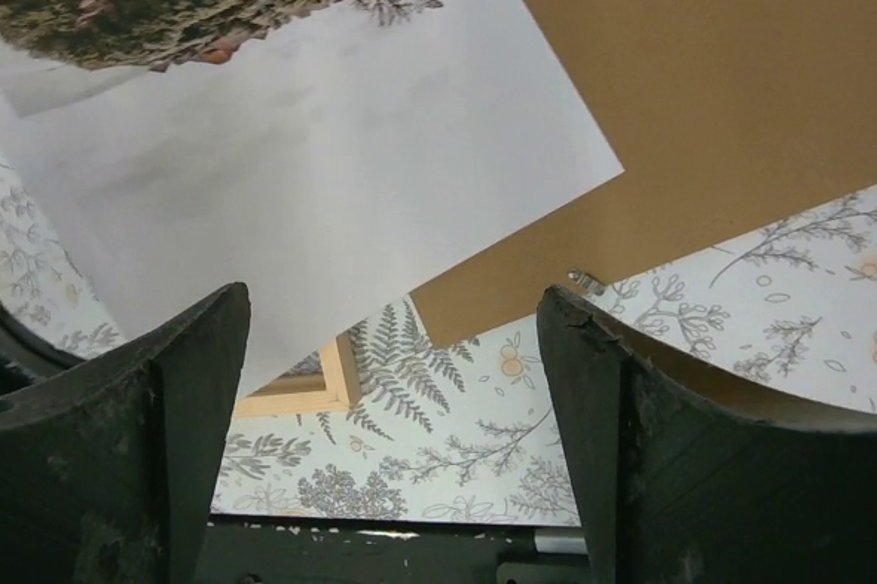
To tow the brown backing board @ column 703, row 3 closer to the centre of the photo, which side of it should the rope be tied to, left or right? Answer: left
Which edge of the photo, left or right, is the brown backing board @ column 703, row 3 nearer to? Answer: right
